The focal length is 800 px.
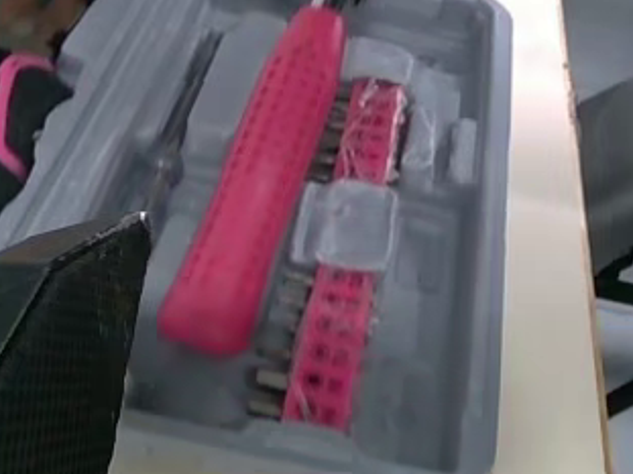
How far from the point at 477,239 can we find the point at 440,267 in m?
0.014

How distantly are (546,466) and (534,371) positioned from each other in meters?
0.027

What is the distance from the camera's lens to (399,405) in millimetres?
200

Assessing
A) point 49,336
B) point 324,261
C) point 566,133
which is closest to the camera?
point 49,336

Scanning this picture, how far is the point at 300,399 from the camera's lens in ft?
0.624

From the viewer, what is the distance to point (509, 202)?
10.00 inches

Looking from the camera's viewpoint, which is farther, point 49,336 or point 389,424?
point 389,424

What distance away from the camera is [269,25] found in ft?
0.892

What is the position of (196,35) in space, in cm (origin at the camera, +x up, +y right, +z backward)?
(6.8, -4.0, -26.7)

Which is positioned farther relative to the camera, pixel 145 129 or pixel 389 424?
pixel 145 129

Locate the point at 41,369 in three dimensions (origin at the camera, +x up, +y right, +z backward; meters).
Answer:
(-0.011, -0.023, -0.070)

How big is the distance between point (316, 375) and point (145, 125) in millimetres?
95

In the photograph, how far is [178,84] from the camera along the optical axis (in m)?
0.251

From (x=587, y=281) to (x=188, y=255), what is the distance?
121 millimetres

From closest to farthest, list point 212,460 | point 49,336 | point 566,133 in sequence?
point 49,336
point 212,460
point 566,133

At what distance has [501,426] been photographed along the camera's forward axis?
0.206 m

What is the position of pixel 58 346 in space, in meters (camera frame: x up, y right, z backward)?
(-0.010, -0.023, -0.073)

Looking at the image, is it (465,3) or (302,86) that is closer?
(302,86)

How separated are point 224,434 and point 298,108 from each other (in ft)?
0.310

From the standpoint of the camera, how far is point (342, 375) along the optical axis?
195 mm

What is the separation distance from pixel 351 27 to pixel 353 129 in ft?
0.198

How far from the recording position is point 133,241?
0.094 meters

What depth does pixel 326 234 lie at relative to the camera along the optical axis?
0.221 m
